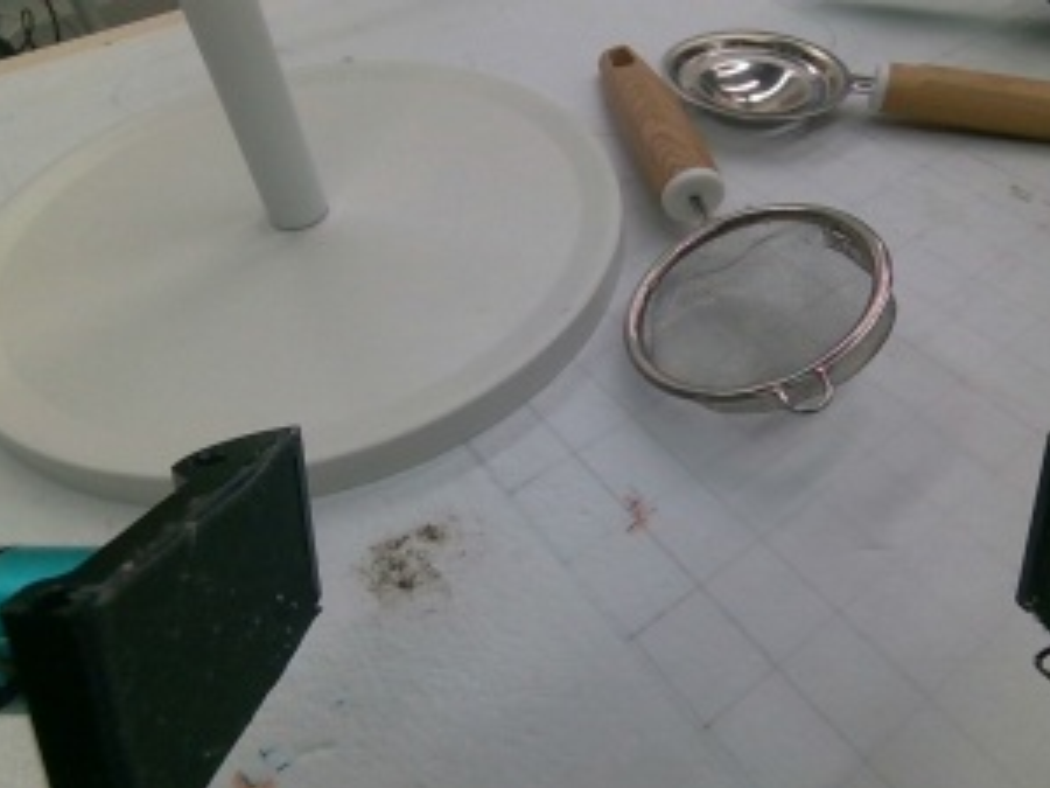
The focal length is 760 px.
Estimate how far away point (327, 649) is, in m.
0.162
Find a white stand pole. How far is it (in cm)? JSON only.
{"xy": [288, 201], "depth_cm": 23.2}
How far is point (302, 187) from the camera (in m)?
0.232
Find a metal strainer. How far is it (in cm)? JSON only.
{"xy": [764, 306], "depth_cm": 22.9}
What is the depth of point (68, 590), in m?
0.058
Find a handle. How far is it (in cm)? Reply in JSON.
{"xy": [950, 96], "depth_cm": 27.6}
